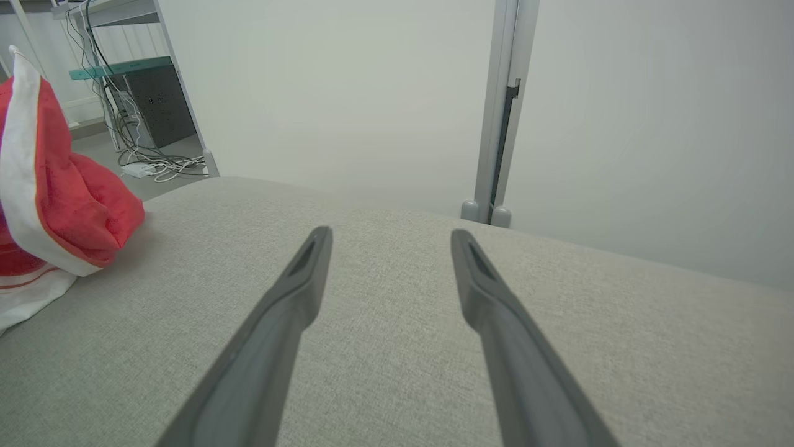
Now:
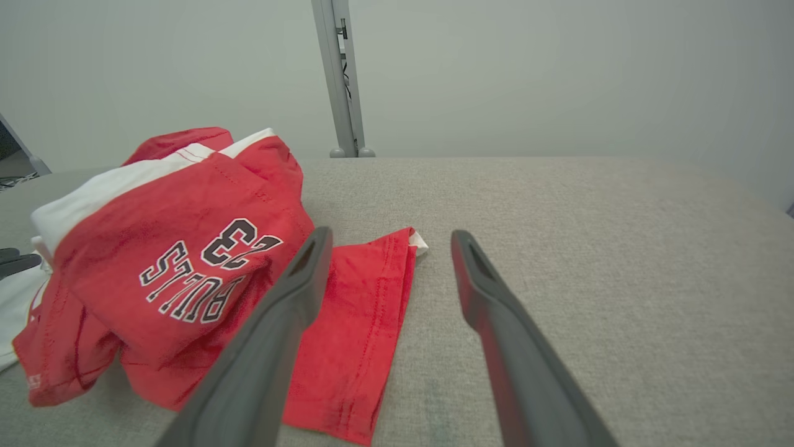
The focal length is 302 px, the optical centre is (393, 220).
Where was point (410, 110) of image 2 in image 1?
[566, 180]
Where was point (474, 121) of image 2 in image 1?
[643, 207]
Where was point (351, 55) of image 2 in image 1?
[516, 116]
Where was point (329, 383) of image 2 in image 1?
out of view
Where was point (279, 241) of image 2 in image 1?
hidden
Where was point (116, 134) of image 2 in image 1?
[277, 148]
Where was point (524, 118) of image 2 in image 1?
[712, 215]
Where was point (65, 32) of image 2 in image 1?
[261, 58]
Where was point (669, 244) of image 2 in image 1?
out of view
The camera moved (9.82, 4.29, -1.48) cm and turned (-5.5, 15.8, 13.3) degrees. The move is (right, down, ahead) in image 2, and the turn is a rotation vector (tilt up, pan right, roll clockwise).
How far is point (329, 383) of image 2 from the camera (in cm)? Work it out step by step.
Match in image 1: out of view, so can't triangulate
Depth ≈ 16.1 cm
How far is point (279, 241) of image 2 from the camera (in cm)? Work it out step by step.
Match in image 1: hidden, so can't triangulate
Depth ≈ 17.0 cm
